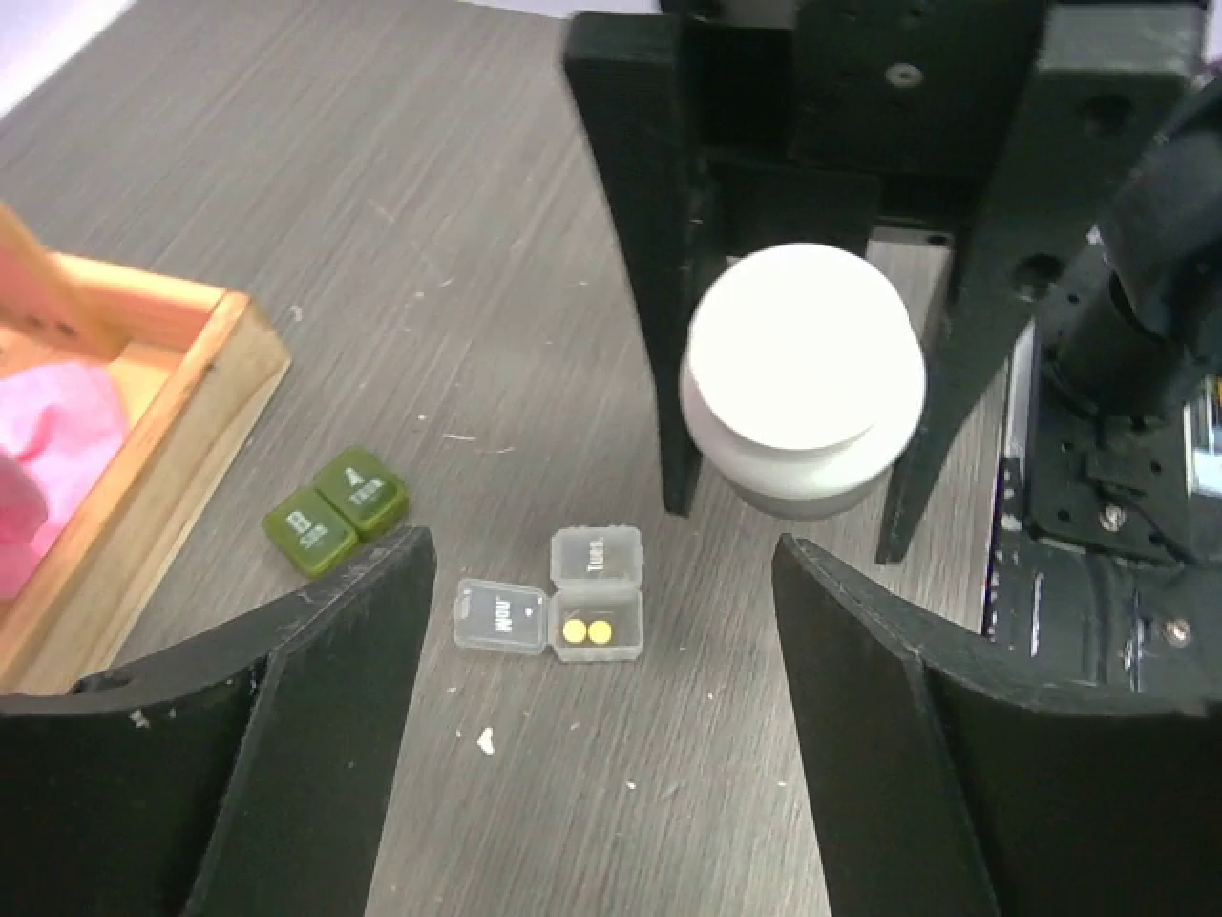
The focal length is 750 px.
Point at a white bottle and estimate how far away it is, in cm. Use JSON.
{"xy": [804, 363], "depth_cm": 13.3}
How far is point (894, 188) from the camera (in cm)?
17.8
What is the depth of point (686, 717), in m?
0.32
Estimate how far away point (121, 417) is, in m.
0.39
